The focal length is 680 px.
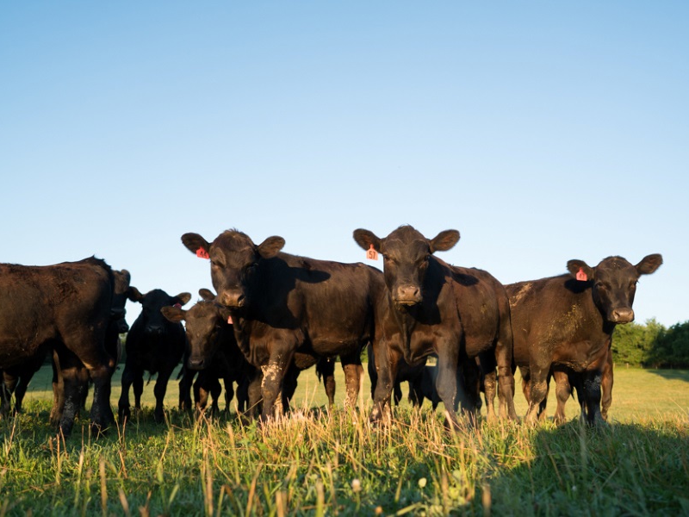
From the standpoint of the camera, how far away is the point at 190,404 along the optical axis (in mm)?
14561

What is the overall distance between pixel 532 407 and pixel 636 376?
36361 mm

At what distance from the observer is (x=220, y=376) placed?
1414cm

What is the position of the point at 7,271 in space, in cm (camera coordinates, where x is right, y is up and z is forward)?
(-421, -17, 862)

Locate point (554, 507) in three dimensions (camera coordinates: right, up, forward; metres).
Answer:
(1.14, -1.35, 3.63)

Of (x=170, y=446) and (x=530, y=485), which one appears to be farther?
(x=170, y=446)

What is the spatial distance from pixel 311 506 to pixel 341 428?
7.71 feet

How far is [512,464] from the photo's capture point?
4744 mm

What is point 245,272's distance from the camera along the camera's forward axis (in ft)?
30.4

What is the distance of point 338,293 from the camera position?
10.3m

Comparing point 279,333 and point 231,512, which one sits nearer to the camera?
point 231,512

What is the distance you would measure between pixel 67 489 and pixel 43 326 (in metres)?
3.90

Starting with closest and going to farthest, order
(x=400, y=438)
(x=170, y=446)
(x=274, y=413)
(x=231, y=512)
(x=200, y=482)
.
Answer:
1. (x=231, y=512)
2. (x=200, y=482)
3. (x=400, y=438)
4. (x=170, y=446)
5. (x=274, y=413)

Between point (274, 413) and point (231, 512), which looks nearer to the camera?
point (231, 512)

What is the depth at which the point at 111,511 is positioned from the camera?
443 cm

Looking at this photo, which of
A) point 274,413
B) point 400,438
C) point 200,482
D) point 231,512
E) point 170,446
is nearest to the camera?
point 231,512

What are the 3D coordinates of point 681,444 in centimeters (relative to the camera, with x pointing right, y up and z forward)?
(258, -142, 509)

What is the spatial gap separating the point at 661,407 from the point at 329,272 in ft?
51.9

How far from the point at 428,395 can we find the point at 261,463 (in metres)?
10.2

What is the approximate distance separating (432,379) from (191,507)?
10.5 m

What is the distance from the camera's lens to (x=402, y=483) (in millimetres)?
4512

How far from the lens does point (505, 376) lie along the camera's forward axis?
35.6 ft

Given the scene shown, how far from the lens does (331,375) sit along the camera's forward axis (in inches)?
534
